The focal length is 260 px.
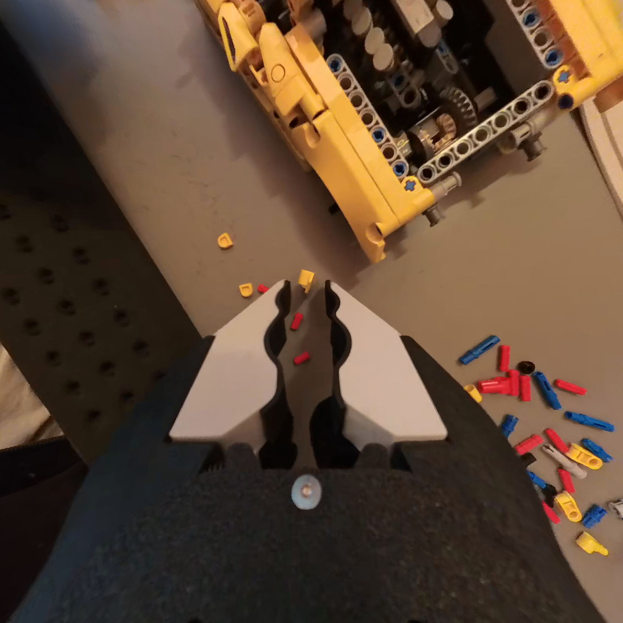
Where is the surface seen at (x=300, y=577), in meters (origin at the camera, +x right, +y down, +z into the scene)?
(-0.002, 0.041, 0.040)

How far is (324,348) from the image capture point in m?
0.166

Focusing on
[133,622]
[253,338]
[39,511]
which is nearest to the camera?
[133,622]

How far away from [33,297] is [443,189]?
8.92 inches

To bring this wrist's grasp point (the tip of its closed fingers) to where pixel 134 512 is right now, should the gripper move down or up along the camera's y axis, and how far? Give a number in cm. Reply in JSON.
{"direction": "down", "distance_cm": 5.4}

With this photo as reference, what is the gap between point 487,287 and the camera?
5.96 inches

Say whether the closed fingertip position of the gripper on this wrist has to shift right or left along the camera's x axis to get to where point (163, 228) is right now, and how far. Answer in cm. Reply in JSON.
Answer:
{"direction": "left", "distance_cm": 9.3}

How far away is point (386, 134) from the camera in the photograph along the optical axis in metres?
0.106

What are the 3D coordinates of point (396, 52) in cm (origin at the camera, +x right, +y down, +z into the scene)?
(3.5, -10.7, 10.8)

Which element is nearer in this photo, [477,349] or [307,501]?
[307,501]

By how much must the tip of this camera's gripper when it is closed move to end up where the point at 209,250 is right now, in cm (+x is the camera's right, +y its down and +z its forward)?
(-6.4, -2.3, 1.2)

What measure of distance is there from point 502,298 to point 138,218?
0.227m

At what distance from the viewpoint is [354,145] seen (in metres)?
0.104

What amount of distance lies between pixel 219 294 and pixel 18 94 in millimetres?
154

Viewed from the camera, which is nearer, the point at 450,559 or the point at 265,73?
the point at 450,559

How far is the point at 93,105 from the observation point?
0.158m

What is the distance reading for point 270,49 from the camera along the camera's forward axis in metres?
0.102

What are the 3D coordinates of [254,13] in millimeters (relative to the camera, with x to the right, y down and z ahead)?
(-23, -121, 106)

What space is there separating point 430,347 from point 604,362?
0.318 ft

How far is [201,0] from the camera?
0.119 meters

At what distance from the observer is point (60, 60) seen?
15.6cm

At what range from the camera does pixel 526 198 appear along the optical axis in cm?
14.3

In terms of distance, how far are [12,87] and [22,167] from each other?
0.145 ft

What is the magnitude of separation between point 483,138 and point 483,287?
0.079 meters

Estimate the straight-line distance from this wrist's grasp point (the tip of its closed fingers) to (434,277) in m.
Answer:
0.074

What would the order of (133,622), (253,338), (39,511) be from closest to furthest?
1. (133,622)
2. (253,338)
3. (39,511)

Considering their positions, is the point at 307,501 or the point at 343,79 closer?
the point at 307,501
